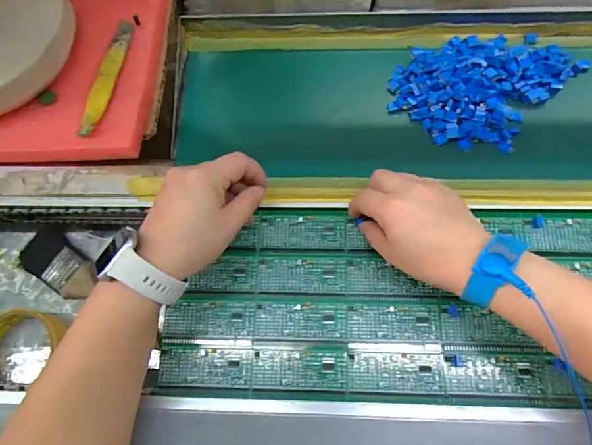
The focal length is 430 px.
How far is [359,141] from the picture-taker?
431 millimetres

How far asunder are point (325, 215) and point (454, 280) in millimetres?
137

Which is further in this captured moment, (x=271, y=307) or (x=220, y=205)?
(x=271, y=307)

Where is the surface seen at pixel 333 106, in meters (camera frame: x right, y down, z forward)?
(0.039, -0.120, 0.447)

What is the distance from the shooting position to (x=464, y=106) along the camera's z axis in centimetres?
40.8

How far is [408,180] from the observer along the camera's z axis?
34.2cm

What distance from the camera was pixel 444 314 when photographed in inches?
14.62

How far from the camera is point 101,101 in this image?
0.400 metres

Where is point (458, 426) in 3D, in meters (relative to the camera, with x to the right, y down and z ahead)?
(0.129, 0.161, 0.339)

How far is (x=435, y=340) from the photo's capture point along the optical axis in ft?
1.201

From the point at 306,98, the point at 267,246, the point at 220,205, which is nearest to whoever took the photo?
the point at 220,205

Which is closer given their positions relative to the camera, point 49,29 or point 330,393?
point 330,393

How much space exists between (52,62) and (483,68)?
425mm

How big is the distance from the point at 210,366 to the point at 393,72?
335 millimetres

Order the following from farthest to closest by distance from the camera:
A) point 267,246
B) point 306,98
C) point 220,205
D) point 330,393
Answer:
1. point 306,98
2. point 267,246
3. point 330,393
4. point 220,205

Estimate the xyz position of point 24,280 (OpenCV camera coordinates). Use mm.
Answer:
(-307, 66, 484)

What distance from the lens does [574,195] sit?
40.3 centimetres

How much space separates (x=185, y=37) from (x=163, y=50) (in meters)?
0.031

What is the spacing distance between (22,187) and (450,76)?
43.0 cm

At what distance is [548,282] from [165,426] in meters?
0.306

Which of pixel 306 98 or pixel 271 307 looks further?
pixel 306 98

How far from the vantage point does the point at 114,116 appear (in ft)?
1.313

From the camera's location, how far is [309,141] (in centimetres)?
43.7
